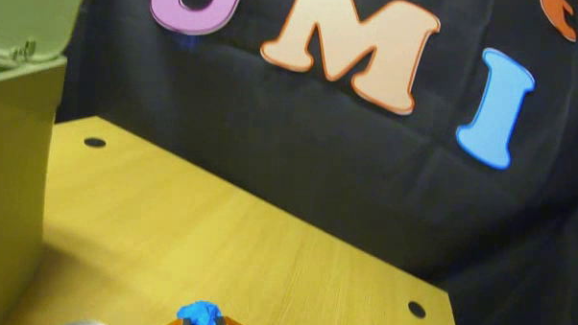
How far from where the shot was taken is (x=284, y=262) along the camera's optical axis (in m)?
0.516

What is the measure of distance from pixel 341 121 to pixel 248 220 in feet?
1.027

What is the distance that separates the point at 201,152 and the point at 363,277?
19.93 inches

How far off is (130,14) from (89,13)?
5.04 inches

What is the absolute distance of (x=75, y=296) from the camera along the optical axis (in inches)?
10.50

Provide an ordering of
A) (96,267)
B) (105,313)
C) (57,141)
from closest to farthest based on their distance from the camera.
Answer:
(105,313)
(96,267)
(57,141)

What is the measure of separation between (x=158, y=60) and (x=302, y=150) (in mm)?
447

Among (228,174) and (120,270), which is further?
(228,174)

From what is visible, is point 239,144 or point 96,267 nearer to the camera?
point 96,267

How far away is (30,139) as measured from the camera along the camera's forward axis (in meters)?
0.188

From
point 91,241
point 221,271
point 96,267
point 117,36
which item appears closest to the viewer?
point 96,267

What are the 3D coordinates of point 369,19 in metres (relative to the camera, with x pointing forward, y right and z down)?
(0.624, 0.201, -0.357)

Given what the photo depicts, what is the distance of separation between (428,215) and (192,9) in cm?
77.8

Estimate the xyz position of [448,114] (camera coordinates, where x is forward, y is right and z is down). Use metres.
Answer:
(0.626, 0.358, -0.129)

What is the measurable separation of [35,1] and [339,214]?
0.709 m

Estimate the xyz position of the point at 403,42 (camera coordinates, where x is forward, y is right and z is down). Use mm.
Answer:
(620, 269, -299)

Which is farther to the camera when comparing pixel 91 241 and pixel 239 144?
pixel 239 144

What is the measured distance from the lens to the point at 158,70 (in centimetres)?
74.7

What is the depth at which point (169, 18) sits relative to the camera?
2.314ft

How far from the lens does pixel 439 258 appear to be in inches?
27.01

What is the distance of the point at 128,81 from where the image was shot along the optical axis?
77.4 cm

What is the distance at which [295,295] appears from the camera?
0.445m

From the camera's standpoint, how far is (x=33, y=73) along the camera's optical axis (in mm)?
159
